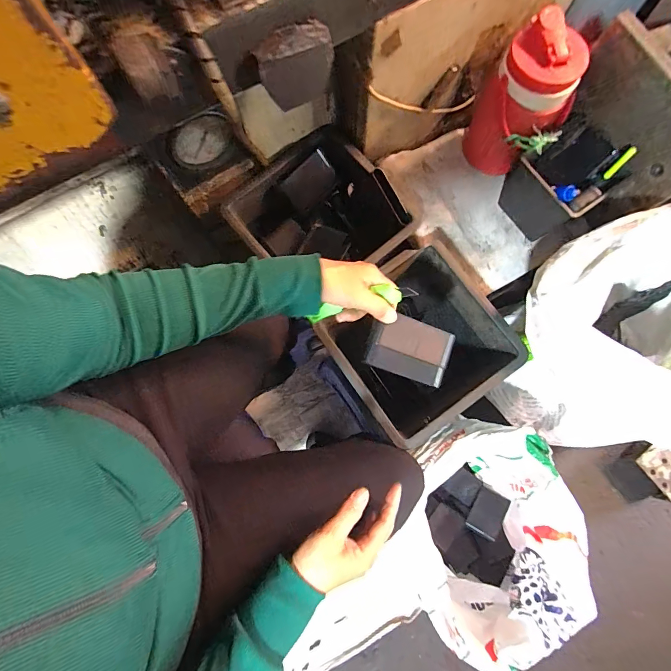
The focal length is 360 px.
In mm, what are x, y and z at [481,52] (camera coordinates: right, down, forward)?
(237, -460, 581)

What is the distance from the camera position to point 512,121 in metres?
0.56

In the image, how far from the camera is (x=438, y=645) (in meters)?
0.90

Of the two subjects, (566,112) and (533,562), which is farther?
(533,562)

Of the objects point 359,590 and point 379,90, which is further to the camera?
point 359,590

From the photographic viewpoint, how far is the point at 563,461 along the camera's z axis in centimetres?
103.2

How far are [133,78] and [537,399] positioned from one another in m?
0.85

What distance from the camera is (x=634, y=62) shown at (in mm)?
497

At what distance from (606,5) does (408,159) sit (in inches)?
17.27

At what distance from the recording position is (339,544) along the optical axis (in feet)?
1.17

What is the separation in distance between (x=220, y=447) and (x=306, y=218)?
1.456 feet

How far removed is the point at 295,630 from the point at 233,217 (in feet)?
1.91

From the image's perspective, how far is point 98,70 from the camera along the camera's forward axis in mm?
333

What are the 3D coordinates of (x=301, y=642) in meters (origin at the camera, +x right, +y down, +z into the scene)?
(-0.088, 0.806, 0.941)

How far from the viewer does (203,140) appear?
536 mm

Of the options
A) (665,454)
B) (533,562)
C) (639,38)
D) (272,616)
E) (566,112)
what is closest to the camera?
(272,616)

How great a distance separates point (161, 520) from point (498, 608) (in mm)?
746

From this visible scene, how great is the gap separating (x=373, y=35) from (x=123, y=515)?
1.976 feet

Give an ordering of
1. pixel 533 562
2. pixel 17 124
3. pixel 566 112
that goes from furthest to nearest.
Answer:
pixel 533 562, pixel 566 112, pixel 17 124

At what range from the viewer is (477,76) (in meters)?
0.62

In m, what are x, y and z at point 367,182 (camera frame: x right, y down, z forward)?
(0.059, -0.285, 0.666)

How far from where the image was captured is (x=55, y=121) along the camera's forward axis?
30.2 centimetres

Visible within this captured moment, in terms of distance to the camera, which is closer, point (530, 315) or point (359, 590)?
point (530, 315)
